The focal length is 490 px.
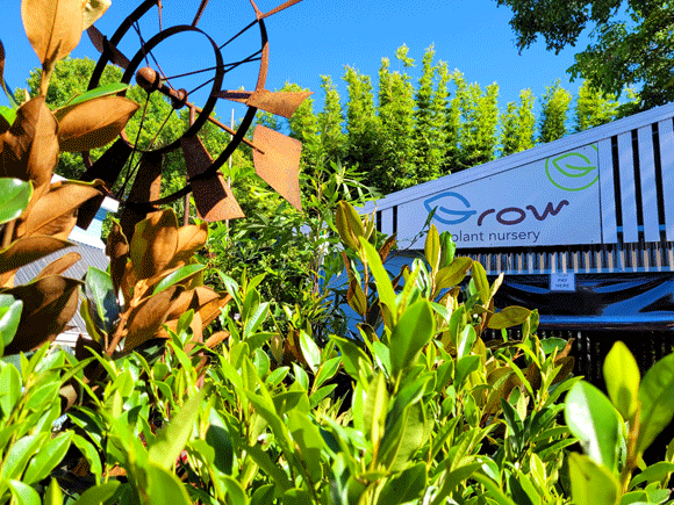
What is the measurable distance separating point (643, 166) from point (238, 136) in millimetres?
5926

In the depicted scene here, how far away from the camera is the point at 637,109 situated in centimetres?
995

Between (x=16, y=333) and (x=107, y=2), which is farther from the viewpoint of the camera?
(x=107, y=2)

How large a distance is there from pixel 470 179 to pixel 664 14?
590 cm

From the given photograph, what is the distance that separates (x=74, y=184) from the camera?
36 cm

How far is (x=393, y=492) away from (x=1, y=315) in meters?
0.20

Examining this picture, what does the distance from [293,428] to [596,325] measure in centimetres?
589

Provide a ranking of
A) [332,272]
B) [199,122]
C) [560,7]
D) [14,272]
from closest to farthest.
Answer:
[14,272]
[199,122]
[332,272]
[560,7]

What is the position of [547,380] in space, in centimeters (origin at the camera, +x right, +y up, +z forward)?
(20, -12, 46)

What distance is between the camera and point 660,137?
5368 mm

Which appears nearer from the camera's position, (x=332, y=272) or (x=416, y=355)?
(x=416, y=355)

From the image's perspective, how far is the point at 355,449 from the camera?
0.25 meters

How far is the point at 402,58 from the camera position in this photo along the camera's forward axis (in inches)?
679

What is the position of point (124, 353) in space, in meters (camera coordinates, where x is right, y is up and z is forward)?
(-0.19, -0.09, 0.43)

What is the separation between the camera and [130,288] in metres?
0.44

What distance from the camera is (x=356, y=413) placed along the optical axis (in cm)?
26

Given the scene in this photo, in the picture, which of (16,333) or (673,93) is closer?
(16,333)

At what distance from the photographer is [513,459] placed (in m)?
0.42

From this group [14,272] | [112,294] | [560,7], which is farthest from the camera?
[560,7]

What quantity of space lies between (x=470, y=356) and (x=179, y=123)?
56.4 ft

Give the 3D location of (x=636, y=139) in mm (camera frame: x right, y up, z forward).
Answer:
(3300, 1243, 5401)

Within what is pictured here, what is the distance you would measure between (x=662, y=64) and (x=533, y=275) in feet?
19.0

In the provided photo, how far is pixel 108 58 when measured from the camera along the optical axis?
62 centimetres
